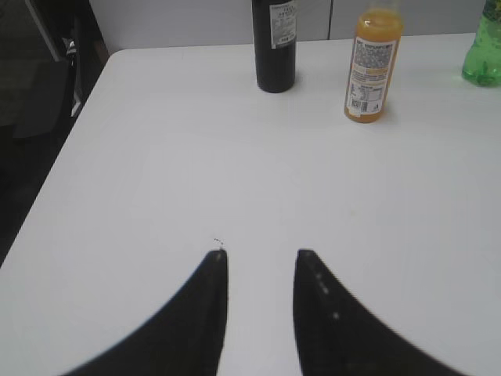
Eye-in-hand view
As a shutter curtain closes across the frame starting from the left, which is hidden last, the juice bottle near <380, 27> or the wine bottle near <274, 16>?

the juice bottle

If this picture were rotated 180 degrees, would the juice bottle near <380, 27> end up to the left or right of the wine bottle near <274, 16>?

left

